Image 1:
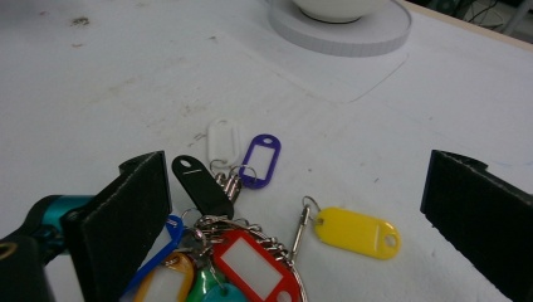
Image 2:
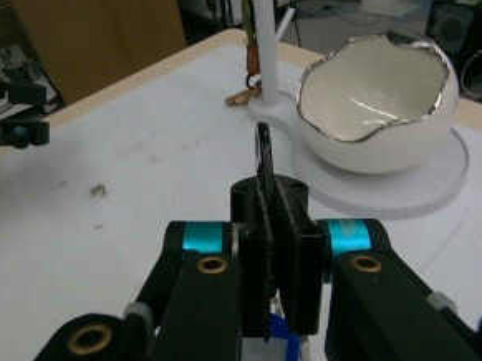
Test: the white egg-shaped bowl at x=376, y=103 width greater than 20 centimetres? No
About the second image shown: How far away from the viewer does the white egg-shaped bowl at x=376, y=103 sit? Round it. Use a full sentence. The camera's distance to the white egg-shaped bowl at x=376, y=103 comes out to 36 centimetres.
